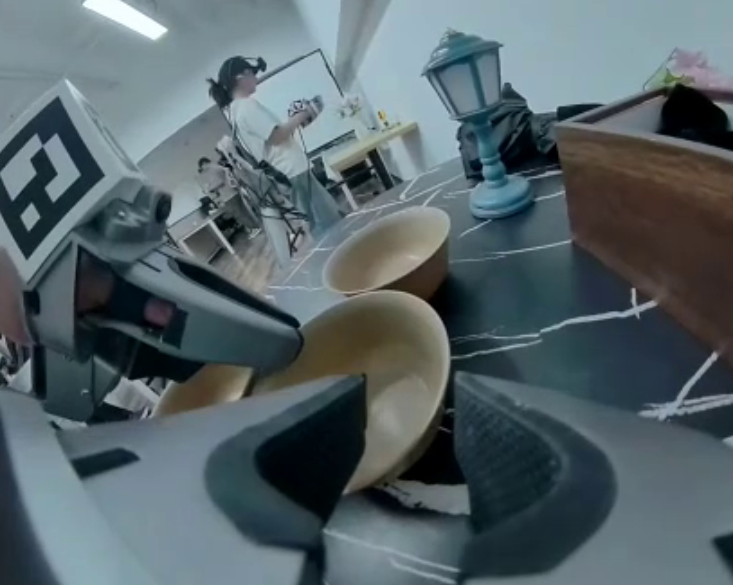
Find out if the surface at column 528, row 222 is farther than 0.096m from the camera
Yep.
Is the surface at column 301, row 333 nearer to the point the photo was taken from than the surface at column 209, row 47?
Yep.
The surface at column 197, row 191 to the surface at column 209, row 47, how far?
Around 2.15m.
